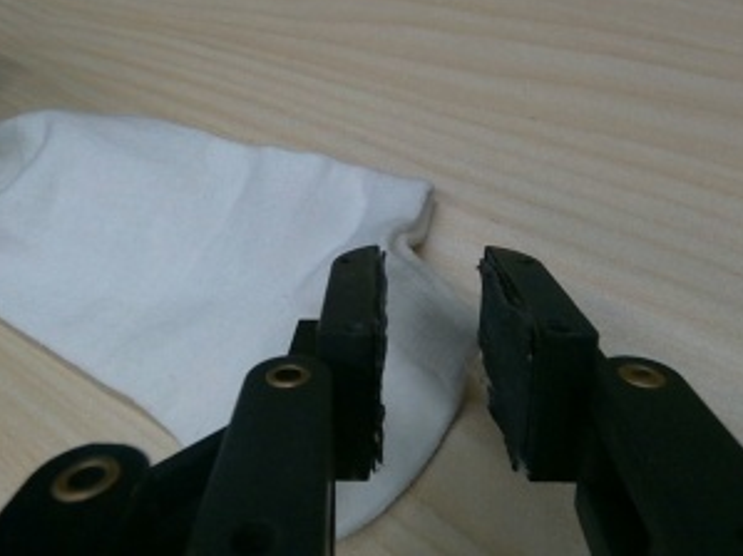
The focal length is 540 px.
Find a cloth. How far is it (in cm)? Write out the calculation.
Pixel: (142, 237)
Endpoints: (134, 398), (279, 149)
Size in pixels = √((279 − 134)² + (398 − 149)²) = 288 px
Real size ≈ 8.2 cm
Depth = focal length × real size / size in pixels = 540 × 8.2 / 288 = 15.4 cm
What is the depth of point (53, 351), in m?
0.151
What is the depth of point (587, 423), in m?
0.072
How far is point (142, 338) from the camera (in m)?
0.146
